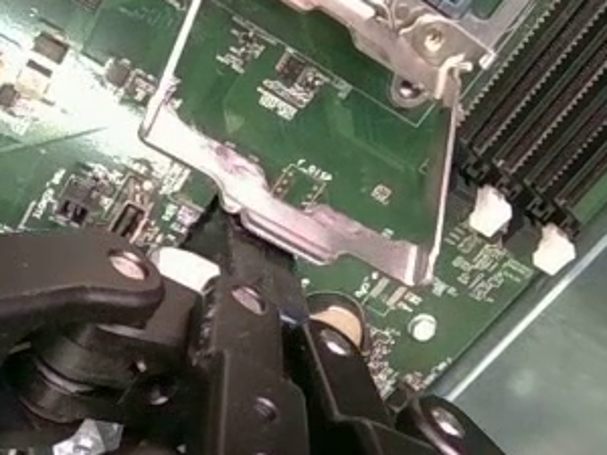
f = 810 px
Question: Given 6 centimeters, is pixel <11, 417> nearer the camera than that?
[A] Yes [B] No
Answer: B

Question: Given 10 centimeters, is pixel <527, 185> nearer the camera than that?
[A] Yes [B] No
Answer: B

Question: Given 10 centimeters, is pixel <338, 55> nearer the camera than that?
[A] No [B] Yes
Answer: A

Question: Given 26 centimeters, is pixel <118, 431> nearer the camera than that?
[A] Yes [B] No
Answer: A

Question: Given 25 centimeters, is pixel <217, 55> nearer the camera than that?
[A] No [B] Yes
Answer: B

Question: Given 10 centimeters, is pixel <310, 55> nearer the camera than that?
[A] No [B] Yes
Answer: A

